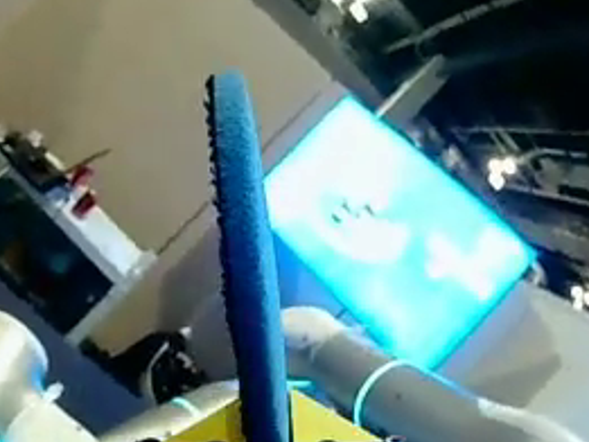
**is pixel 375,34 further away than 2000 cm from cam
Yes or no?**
No.

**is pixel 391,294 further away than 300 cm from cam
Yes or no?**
No.

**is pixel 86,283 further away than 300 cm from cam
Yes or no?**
No.

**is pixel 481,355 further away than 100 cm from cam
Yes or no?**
Yes.

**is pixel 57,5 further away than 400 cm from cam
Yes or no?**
No.

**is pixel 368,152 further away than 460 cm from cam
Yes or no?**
No.

